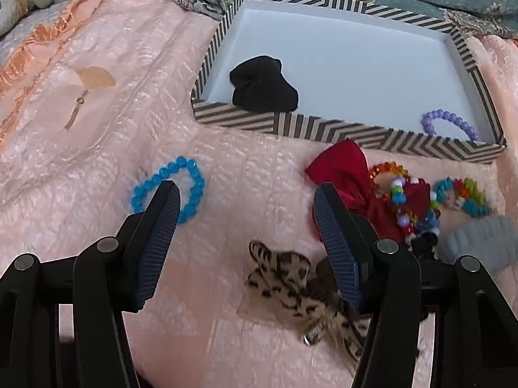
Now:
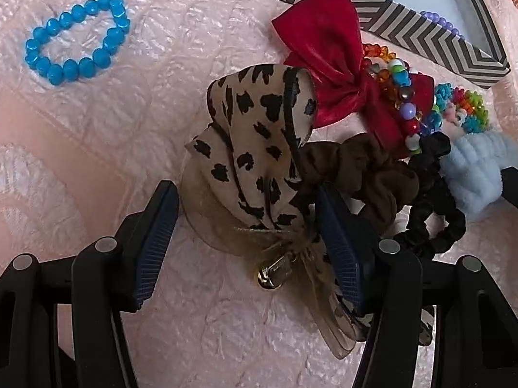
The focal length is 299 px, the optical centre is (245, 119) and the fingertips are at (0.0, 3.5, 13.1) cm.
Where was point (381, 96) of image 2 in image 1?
[385, 210]
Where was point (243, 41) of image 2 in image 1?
[286, 184]
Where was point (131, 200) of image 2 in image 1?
[223, 301]
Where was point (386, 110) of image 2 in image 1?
[390, 220]
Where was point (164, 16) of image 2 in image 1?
[227, 171]
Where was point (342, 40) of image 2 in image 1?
[354, 178]
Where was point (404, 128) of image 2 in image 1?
[402, 232]
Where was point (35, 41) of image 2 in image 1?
[137, 197]
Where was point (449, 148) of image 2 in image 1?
[435, 242]
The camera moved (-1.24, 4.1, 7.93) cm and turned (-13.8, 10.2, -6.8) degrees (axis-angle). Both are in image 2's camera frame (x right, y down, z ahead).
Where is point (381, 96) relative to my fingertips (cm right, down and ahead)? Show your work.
Same point in image 1: (385, 210)
Lens distortion: too large to triangulate
Depth by eye ≈ 14.9 cm
Right of the camera ≈ 7.3 cm
Down from the camera ≈ -1.2 cm
From the fingertips = (right, down, depth) − fingertips = (7.3, -1.2, 14.9) − (0.0, 3.5, 13.1) = (7.3, -4.7, 1.8) cm
If I closed now, would that point be between the fingertips? no
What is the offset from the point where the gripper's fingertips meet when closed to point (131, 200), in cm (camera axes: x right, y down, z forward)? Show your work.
Same point in image 1: (223, 301)
Lens distortion: large, but it has little effect on this depth
With the camera's turn undone = (223, 301) rotated by (13.8, -10.2, 6.8) degrees = (157, 211)
Parallax in x = 157 − 131 = 26 px
Pixels from centre = 157 − 245 = -88 px
Depth = (focal length × move right − pixels from centre × move ahead) / parallax = (299 × (-1.24) − (-88) × 7.93) / 26 = (-370.76 − (-697.84)) / 26 = 327.08 / 26 = 12.6 cm
Right of the camera ≈ -5.2 cm
Down from the camera ≈ 3.7 cm
From the fingertips = (right, down, depth) − fingertips = (-5.2, 3.7, 12.6) − (0.0, 3.5, 13.1) = (-5.2, 0.2, -0.5) cm
If I closed now, would that point be between the fingertips? no
